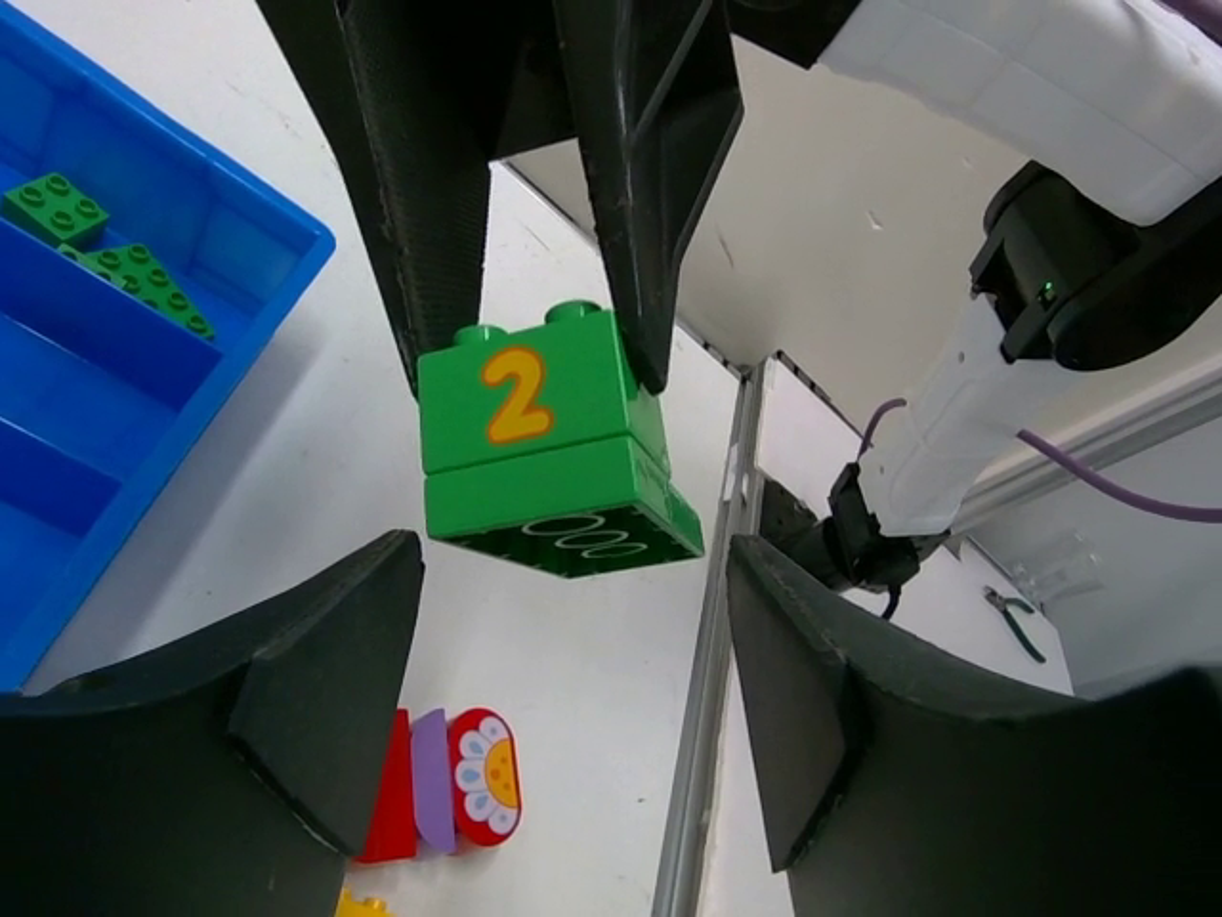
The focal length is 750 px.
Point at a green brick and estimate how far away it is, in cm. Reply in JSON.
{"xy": [48, 209], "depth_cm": 36.8}
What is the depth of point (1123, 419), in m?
0.785
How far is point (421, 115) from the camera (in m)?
0.136
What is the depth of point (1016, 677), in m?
0.883
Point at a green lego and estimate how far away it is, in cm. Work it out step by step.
Pixel: (548, 386)
Edge pixels: (420, 388), (640, 386)
Apparent size = √((640 - 420)² + (388 - 386)²) = 220 px
True size ≈ 3.3 cm
Distance = focal length · true size / apparent size = 750 · 3.3 / 220 = 11.2 cm
